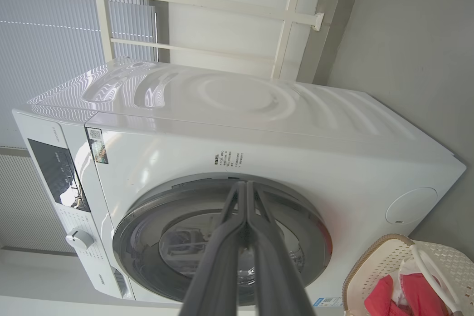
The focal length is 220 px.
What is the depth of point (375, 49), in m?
0.760
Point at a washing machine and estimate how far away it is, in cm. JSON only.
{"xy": [149, 132], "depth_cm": 36.4}
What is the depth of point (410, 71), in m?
0.607
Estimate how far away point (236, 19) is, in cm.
113.5
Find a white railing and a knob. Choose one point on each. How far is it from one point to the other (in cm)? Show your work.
White railing: pixel (286, 14), depth ~ 107.4 cm
Knob: pixel (79, 239), depth ~ 48.9 cm
Difference across the image ~ 108.7 cm
Depth difference = 107.4 - 48.9 = 58.5 cm
Straight-line distance = sqrt(difference across the image**2 + depth difference**2) = sqrt(108.7**2 + 58.5**2) = 123.4 cm
